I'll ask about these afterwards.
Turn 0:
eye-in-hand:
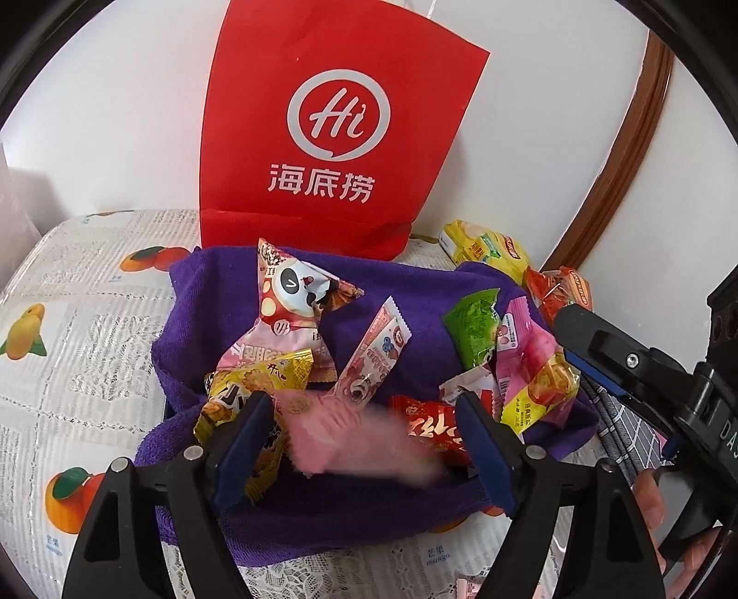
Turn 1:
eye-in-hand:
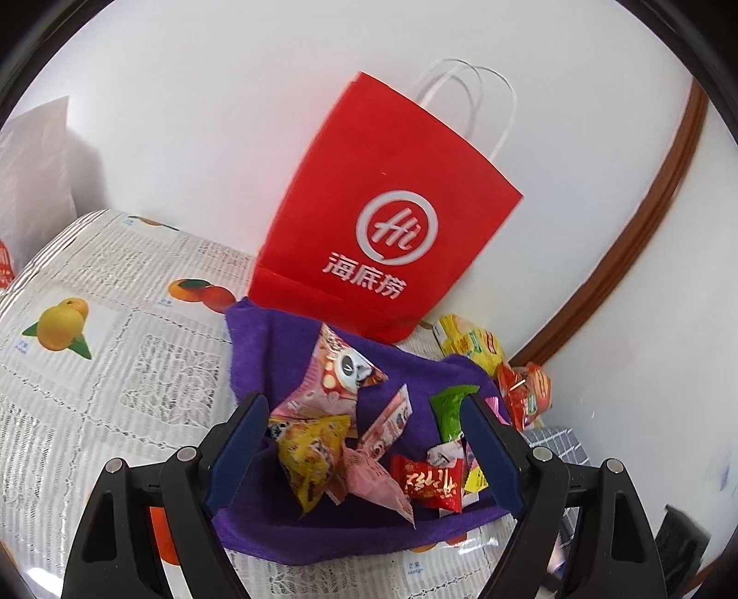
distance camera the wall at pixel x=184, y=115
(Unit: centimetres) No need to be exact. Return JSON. {"estimate_cm": 23}
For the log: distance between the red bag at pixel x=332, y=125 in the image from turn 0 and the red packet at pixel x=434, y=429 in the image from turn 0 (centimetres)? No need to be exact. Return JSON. {"estimate_cm": 24}
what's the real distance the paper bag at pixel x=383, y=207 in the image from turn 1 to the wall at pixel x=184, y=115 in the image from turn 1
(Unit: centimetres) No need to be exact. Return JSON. {"estimate_cm": 28}
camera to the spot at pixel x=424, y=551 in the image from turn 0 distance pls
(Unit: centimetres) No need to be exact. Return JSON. {"estimate_cm": 12}
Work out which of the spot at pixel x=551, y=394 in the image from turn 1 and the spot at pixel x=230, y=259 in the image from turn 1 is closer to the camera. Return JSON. {"estimate": "spot at pixel x=230, y=259 in the image from turn 1"}
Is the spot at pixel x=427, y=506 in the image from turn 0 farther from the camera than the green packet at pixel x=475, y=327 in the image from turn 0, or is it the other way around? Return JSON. {"estimate": "green packet at pixel x=475, y=327 in the image from turn 0"}
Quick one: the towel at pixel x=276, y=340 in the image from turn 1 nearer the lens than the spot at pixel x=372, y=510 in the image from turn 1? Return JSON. {"estimate": false}
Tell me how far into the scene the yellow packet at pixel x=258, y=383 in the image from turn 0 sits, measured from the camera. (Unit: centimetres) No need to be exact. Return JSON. {"estimate_cm": 13}
